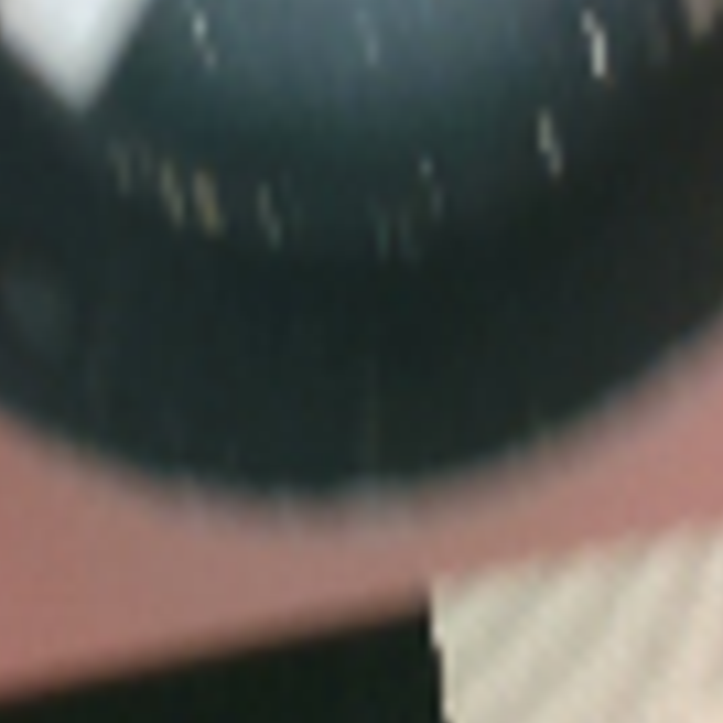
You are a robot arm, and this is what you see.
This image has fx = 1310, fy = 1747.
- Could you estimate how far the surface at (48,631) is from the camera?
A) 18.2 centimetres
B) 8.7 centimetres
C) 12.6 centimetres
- A
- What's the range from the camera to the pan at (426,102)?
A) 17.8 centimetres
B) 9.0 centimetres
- A
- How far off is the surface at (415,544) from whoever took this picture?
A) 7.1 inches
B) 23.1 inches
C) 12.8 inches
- A
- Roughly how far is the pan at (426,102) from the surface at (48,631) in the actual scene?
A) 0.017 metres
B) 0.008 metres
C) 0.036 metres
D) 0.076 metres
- D
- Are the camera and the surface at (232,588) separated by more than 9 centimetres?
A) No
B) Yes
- B
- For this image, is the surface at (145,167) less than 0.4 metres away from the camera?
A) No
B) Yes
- B
